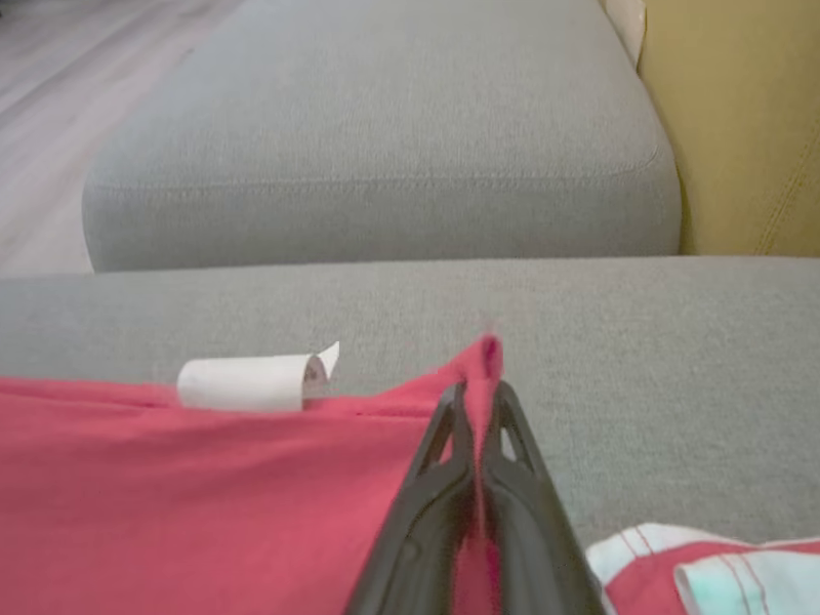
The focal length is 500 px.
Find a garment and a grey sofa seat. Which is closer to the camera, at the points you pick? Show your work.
Garment: pixel (81, 533), depth ≈ 15.0 cm
Grey sofa seat: pixel (404, 118), depth ≈ 43.9 cm
Depths: 15.0 < 43.9
Closer to the camera: garment
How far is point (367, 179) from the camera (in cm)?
41.6
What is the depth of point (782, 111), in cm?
34.1
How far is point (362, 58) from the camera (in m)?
0.512
